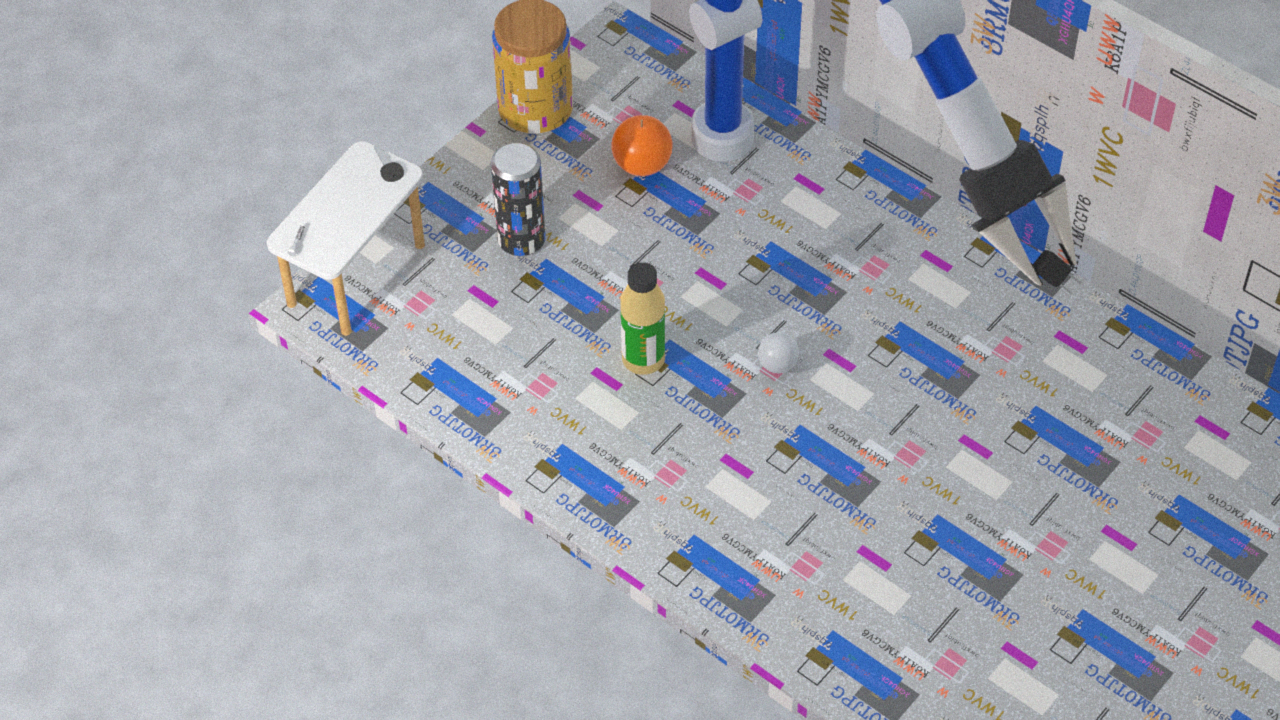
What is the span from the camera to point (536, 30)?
8.921 feet

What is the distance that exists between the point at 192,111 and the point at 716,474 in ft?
5.19

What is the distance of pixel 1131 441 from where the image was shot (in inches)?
100.47

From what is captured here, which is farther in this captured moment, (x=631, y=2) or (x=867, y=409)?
(x=631, y=2)

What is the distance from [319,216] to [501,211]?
7.72 inches

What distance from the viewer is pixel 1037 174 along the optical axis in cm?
222.1

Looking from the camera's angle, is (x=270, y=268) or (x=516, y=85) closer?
(x=516, y=85)

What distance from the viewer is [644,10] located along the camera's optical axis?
3.94 metres

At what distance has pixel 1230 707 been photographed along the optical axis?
236.6cm

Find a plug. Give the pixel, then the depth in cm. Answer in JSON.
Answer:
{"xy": [1053, 269], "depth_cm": 225.0}

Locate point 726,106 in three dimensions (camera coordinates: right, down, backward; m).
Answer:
(0.095, -0.280, -2.730)

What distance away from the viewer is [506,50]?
2.72 m

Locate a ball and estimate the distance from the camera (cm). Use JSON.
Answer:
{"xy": [778, 352], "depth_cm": 257.7}

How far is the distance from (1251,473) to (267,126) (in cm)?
181.1

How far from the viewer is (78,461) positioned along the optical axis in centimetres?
343.0

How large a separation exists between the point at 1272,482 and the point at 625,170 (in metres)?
0.78

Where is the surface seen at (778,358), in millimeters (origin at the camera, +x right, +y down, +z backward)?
(144, -2, -2577)

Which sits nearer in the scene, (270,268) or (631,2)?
(270,268)

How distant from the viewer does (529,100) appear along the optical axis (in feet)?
9.07
